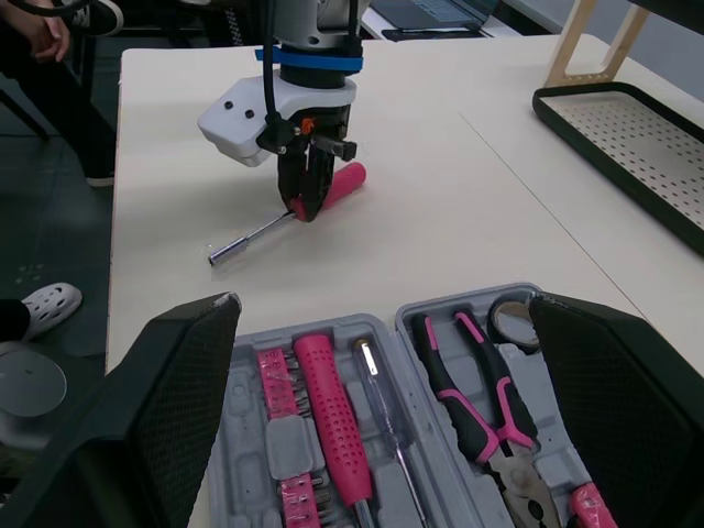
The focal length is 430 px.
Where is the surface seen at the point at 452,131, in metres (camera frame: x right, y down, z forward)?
(0.115, -0.157, 0.499)

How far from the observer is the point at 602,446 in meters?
0.07

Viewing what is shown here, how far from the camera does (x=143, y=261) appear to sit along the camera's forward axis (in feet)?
1.08

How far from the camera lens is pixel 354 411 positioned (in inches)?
9.93

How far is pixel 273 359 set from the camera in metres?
0.26

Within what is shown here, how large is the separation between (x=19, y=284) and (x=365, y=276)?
45.27 inches

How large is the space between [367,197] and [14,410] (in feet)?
1.02

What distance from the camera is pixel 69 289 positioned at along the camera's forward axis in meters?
1.04

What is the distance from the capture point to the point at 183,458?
6.8 cm

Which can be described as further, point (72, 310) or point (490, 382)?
point (72, 310)

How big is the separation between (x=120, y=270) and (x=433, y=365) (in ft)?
0.79

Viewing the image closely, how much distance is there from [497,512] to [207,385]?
0.20 metres

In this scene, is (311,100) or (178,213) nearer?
(311,100)

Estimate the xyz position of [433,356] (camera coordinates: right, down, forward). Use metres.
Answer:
(0.051, 0.058, 0.272)

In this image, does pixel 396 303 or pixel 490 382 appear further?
pixel 396 303

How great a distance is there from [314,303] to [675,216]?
348 millimetres

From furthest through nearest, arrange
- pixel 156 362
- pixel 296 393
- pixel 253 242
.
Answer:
pixel 253 242 > pixel 296 393 > pixel 156 362

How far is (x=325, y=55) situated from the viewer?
0.909 ft

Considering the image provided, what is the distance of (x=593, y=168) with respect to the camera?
47.3 centimetres

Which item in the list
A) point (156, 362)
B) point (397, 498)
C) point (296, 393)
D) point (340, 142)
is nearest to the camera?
point (156, 362)

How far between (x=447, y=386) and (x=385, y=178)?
9.10 inches

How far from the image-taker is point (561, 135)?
1.649ft

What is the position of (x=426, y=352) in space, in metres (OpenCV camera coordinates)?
(0.046, 0.055, 0.275)
